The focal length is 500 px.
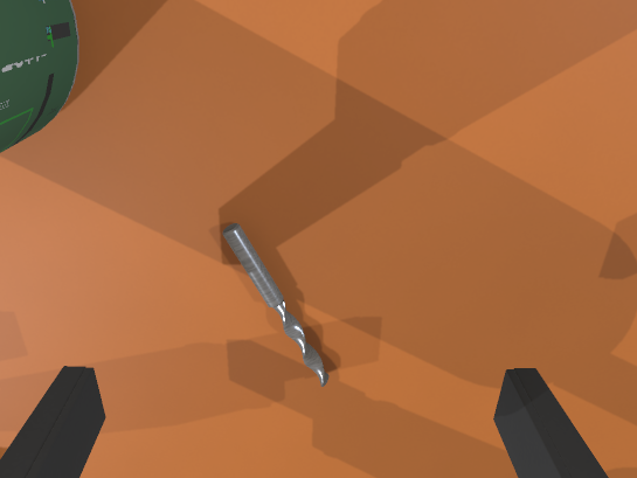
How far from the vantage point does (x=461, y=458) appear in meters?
0.166

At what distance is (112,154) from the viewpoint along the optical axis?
0.116 m

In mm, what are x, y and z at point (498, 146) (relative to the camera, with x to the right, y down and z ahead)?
(41, -21, 115)

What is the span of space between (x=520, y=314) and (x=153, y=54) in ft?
0.374

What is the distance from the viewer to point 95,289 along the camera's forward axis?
0.439 feet

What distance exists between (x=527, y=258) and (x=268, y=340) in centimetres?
7.3

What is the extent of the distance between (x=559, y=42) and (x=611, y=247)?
0.055m

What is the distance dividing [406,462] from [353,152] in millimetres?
108

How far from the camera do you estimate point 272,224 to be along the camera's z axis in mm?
125

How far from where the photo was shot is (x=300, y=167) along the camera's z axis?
0.386 ft

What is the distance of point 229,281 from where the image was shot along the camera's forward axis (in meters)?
0.133

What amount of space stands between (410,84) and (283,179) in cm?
3.6

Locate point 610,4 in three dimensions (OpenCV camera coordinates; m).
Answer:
(0.059, -0.048, 0.101)

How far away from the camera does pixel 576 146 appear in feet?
0.379

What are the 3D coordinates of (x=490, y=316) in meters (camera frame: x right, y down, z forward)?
(0.047, 0.021, 0.138)

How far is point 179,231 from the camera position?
4.95 inches

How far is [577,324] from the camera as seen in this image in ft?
0.458
